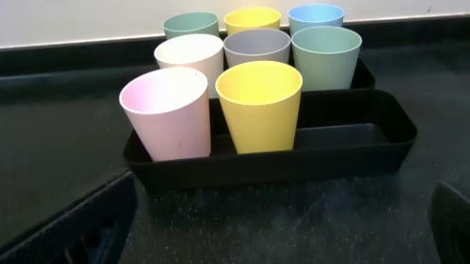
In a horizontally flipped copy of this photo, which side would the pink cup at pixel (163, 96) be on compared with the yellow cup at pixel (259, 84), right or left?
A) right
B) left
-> A
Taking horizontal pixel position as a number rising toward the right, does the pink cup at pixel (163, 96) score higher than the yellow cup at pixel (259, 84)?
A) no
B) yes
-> A
